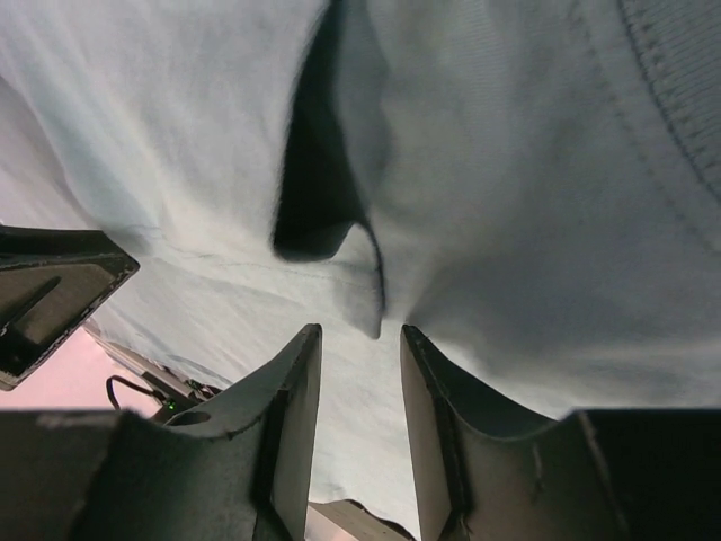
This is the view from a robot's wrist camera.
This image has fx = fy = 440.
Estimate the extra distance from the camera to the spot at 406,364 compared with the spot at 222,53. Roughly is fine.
It's 24 mm deeper.
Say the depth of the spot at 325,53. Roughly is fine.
I'd say 104 mm.
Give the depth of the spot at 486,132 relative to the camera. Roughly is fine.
It's roughly 93 mm from the lens.
